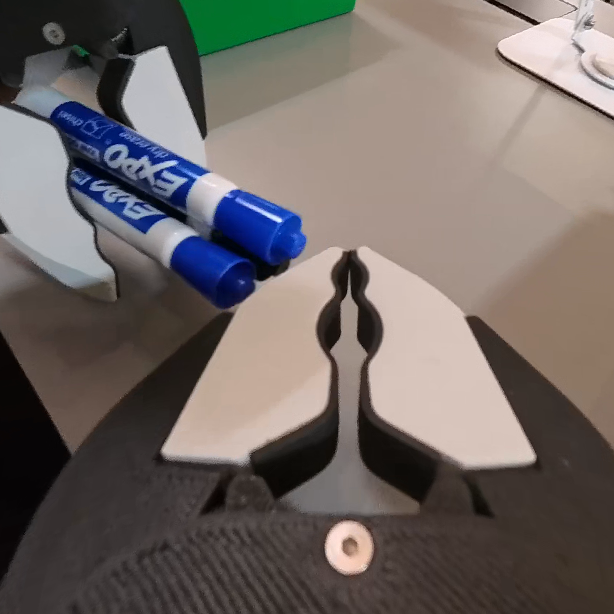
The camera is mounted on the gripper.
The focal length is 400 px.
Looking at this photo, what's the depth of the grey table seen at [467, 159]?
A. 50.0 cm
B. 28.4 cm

B.

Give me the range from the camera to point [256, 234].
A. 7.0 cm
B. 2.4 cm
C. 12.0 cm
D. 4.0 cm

C.

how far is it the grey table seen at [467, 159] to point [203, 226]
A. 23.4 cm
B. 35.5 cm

A.

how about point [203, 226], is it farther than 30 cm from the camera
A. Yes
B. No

B.

